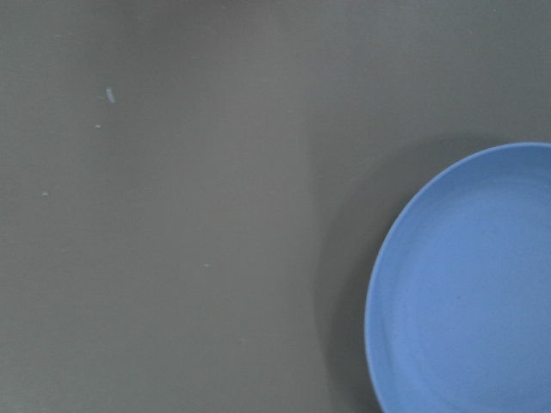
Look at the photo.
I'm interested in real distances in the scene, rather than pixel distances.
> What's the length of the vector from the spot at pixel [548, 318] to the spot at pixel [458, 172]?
12cm.
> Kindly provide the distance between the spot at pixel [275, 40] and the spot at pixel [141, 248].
16cm.
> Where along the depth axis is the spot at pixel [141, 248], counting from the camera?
25cm.
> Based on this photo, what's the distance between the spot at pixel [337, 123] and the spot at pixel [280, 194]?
6cm.
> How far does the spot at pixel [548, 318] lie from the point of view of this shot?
27cm.
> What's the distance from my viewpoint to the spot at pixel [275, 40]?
27cm.
